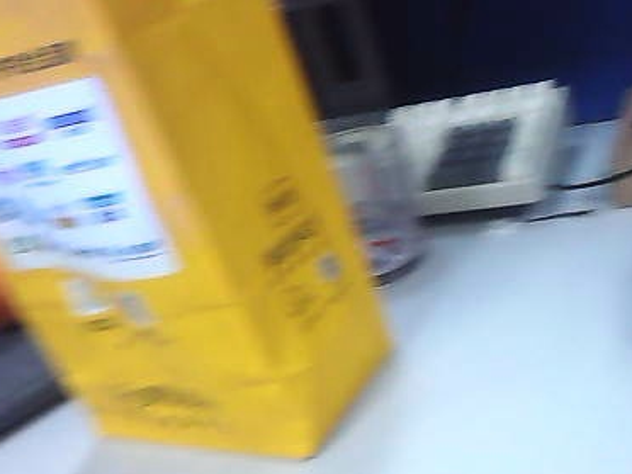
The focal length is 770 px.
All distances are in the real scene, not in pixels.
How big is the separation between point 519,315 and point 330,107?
1.054ft

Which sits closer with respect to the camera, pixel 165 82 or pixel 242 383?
pixel 165 82

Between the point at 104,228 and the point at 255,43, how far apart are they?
104 millimetres

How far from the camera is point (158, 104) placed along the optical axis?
1.012 ft

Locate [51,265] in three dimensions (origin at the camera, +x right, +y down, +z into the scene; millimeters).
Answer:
(-126, 14, 393)

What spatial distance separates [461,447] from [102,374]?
0.644 ft

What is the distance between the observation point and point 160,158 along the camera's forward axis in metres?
0.315

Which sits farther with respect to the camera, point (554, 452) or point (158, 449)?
point (158, 449)

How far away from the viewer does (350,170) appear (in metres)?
0.495

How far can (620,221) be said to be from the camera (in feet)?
1.616

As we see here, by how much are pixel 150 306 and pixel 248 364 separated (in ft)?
0.175

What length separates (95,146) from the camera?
0.328 m

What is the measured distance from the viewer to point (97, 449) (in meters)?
0.454

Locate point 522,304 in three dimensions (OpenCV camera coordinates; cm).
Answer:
(12.1, 4.0, 44.3)

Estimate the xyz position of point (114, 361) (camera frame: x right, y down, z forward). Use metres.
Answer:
(-0.103, 0.064, 0.415)

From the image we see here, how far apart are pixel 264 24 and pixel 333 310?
0.142 m

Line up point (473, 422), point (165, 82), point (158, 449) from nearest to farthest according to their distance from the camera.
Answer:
point (165, 82) → point (473, 422) → point (158, 449)

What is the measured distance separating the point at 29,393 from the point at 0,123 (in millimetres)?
213

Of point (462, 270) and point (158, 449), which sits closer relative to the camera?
point (158, 449)

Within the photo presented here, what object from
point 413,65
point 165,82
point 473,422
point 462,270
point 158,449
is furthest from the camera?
point 413,65

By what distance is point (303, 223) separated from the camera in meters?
0.375

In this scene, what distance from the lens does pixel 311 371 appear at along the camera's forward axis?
38.0 centimetres

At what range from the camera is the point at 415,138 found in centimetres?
62.1
